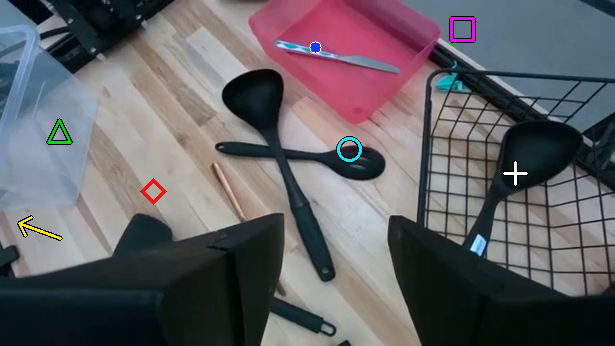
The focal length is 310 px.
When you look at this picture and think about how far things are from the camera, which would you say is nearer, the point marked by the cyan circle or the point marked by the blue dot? point marked by the cyan circle
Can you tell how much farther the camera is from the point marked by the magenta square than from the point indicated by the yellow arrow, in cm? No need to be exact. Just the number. 97
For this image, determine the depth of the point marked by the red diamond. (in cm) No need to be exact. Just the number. 50
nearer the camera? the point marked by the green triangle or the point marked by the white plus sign point marked by the white plus sign
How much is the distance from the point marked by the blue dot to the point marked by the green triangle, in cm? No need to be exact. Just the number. 44
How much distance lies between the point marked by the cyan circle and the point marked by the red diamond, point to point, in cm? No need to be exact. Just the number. 32
